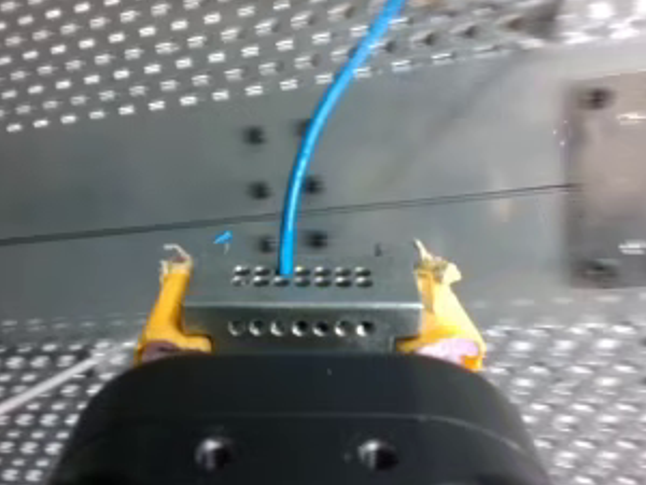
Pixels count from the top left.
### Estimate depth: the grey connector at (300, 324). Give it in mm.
118 millimetres

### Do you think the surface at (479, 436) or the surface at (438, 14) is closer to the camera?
the surface at (479, 436)

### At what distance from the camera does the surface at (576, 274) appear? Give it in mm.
324 millimetres

